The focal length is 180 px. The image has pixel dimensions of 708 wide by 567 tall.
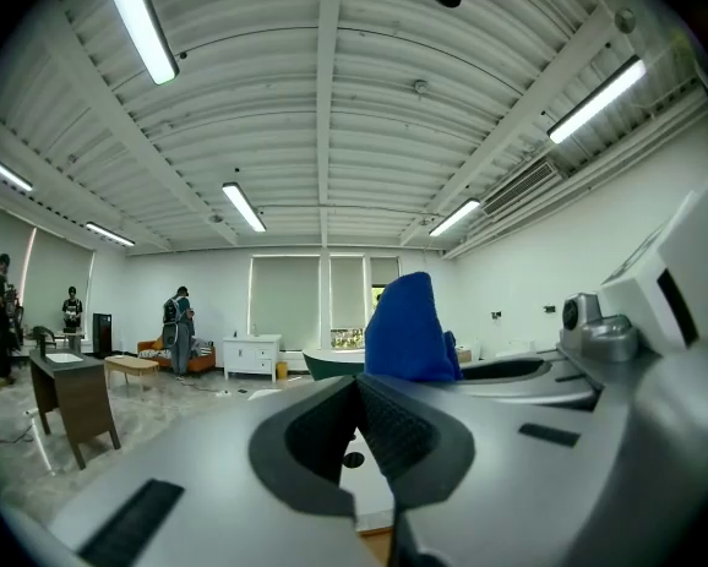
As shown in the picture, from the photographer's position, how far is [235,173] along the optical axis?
1.876 meters

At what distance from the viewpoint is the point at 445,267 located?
4.424 meters

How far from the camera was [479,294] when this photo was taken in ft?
12.043

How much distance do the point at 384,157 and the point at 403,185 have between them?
2.052 ft

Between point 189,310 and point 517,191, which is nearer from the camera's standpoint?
point 517,191

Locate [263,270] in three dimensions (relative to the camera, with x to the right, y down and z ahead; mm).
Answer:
(-1958, -295, 3813)

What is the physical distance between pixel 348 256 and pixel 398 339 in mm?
4183

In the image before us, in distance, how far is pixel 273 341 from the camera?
3126 millimetres

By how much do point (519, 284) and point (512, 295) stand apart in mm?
260

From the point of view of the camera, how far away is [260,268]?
3.802 metres

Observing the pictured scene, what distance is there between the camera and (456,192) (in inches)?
87.56

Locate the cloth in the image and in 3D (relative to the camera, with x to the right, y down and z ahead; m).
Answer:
[408,331], at (0.033, 0.029, 0.108)

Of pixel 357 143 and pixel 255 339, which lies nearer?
pixel 357 143

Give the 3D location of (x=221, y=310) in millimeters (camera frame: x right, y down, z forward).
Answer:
(-2748, 554, 3353)

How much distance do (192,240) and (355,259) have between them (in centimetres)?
374.8

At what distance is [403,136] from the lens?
160.7cm

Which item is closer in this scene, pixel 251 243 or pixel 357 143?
pixel 357 143

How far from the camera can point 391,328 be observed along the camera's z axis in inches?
4.42
